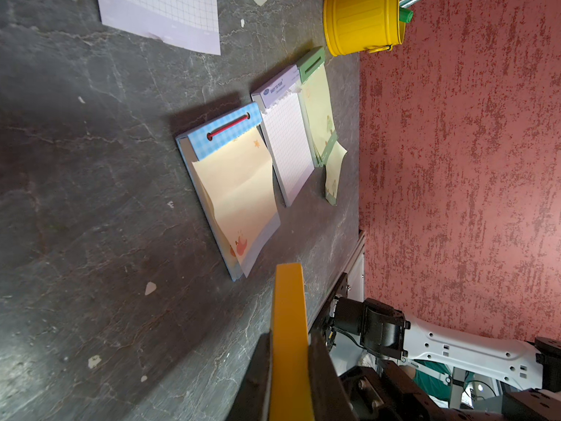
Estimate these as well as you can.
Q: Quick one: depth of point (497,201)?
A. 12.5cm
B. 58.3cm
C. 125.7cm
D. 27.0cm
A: B
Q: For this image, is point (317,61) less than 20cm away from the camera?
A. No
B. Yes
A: A
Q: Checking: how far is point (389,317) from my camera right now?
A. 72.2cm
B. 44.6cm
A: B
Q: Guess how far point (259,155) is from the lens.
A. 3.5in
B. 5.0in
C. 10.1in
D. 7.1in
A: C
